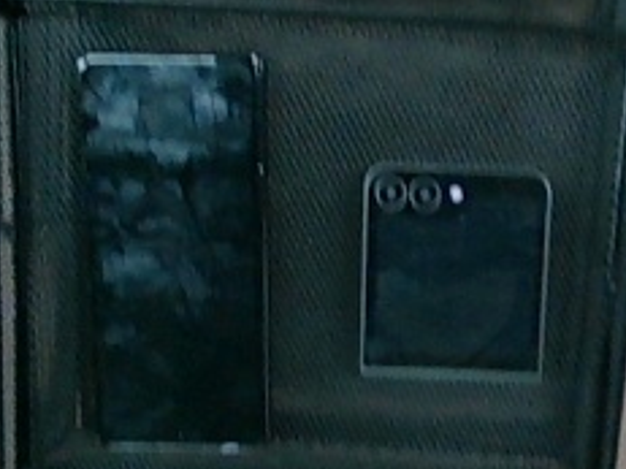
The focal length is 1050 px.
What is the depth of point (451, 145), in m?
0.412
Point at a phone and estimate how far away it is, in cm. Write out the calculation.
Pixel: (172, 117)
Edges: (171, 54), (175, 439)
Span in the image = sqrt((175 - 171)^2 + (439 - 54)^2) = 385 px
True span: about 15.6 cm
Distance from the camera = focal length * true span / span in the image = 1050 * 15.6 / 385 = 42.5 cm
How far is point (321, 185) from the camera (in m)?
0.413
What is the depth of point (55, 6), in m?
0.395
